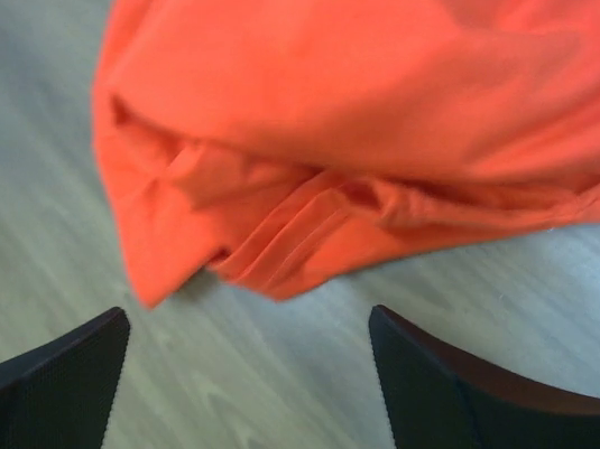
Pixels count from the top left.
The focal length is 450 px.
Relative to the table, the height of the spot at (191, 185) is 6.0 cm.
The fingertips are 9.2 cm off the table.
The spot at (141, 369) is 0.0 cm above the table.
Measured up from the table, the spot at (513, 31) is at 5.3 cm.
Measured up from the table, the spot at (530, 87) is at 5.0 cm.
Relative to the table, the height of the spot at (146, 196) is 2.4 cm.
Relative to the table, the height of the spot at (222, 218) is 3.2 cm.
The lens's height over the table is 22.1 cm.
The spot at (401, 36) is 6.6 cm above the table.
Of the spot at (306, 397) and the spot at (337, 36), the spot at (337, 36) is higher.
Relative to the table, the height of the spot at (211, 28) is 6.7 cm.
